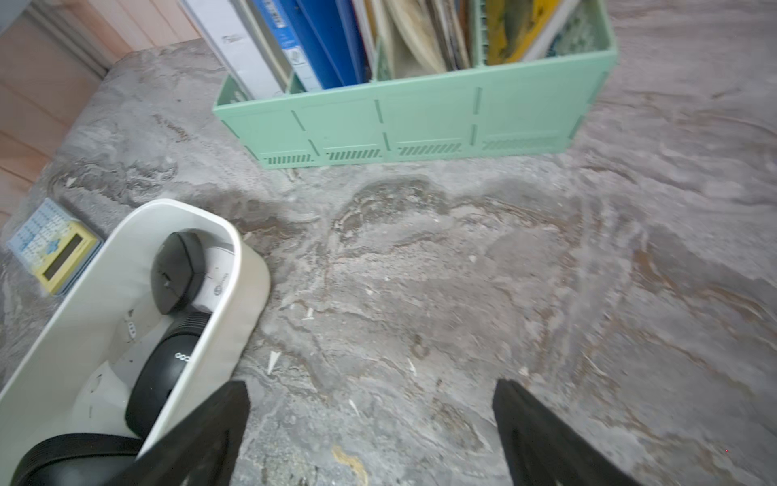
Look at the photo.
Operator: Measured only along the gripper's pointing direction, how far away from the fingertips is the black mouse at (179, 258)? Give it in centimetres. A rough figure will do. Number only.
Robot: 16
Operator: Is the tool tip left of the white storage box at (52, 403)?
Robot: No.
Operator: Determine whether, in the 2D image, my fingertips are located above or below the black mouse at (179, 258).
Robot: Below.
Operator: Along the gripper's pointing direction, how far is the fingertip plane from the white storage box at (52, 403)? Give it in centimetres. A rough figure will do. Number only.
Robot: 10
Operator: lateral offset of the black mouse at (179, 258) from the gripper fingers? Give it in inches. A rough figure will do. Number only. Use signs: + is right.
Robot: -7
